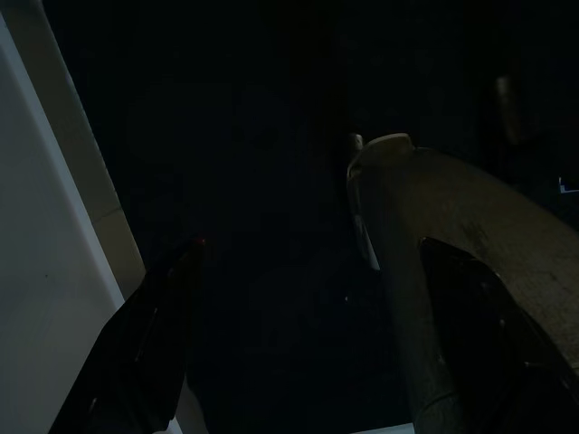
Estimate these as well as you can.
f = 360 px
Q1. What's nearer the camera in this picture, the spot at pixel (134, 227) or the spot at pixel (71, 149)?
A1. the spot at pixel (71, 149)

Q2. What's nearer the camera in this picture, the spot at pixel (510, 235) or the spot at pixel (194, 194)?
A2. the spot at pixel (510, 235)

Q3. What's nearer the camera in this picture, the spot at pixel (42, 148) or the spot at pixel (230, 164)?
A3. the spot at pixel (42, 148)

Q4. Give me the direct distance from the spot at pixel (230, 164) to the spot at pixel (510, 235). I need it in cm. A rough figure will do. Say it as you would aloud.
A4. fifty-four centimetres

Q5. Is distance camera to the spot at pixel (24, 83) smaller than 40 centimetres?
A5. nope

